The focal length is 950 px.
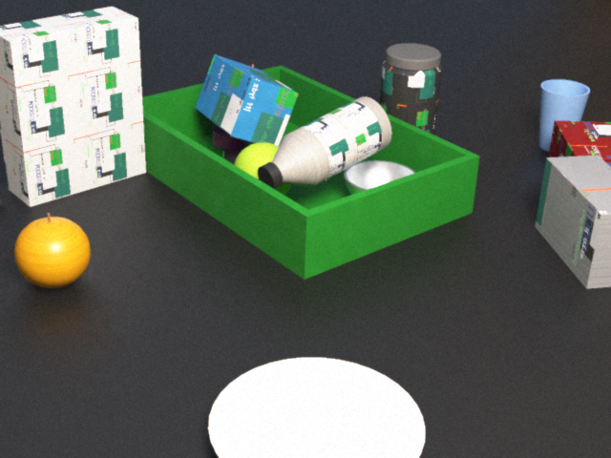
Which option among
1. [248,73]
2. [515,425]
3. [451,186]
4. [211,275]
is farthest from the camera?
[248,73]

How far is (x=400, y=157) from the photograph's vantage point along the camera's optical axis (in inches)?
47.48

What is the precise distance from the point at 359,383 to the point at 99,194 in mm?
477

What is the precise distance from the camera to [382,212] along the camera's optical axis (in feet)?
3.412

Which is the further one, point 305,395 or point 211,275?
point 211,275

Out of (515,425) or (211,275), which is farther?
(211,275)

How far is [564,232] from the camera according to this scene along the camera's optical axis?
104.6cm

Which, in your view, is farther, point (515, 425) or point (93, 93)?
point (93, 93)

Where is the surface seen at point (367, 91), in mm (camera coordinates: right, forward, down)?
(97, 1500, -217)

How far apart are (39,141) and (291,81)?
1.285 ft

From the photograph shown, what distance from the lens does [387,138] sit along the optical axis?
1.117m

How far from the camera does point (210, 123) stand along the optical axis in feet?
4.312

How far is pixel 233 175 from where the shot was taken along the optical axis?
3.460 feet

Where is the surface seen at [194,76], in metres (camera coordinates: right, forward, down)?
(-0.179, 1.530, -0.245)

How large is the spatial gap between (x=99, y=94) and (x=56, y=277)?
276 millimetres

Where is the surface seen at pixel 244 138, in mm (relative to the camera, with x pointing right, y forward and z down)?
(-75, 1175, -111)

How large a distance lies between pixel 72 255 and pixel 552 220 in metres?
0.528

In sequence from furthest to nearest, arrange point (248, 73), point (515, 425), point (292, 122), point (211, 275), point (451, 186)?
point (292, 122), point (248, 73), point (451, 186), point (211, 275), point (515, 425)

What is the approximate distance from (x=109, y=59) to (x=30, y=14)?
769 millimetres

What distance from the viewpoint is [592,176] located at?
1.037 metres

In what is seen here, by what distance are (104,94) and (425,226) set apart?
16.08 inches

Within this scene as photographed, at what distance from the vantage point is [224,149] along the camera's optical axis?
125.9 cm

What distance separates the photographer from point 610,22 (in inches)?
74.19
